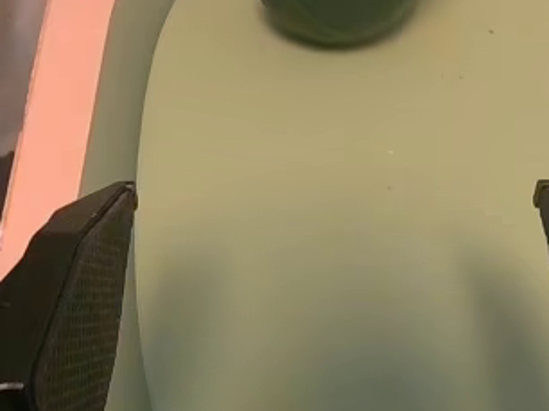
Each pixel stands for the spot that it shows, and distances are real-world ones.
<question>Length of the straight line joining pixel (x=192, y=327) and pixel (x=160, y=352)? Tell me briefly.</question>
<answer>Around 1.1 centimeters, point to point.</answer>
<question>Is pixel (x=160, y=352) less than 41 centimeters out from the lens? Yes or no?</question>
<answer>yes</answer>
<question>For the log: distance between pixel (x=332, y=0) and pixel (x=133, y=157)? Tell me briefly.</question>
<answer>Approximately 9.7 centimeters.</answer>
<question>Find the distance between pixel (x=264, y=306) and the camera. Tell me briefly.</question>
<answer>About 19.7 centimeters from the camera.</answer>
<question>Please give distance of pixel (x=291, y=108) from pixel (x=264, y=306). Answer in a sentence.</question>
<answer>I get 8.5 centimeters.</answer>
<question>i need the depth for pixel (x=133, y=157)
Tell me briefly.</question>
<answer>23.6 centimeters.</answer>
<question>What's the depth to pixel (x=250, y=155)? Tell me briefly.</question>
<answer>Maybe 23.7 centimeters.</answer>
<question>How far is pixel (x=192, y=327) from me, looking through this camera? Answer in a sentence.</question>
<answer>Its depth is about 19.2 centimeters.</answer>
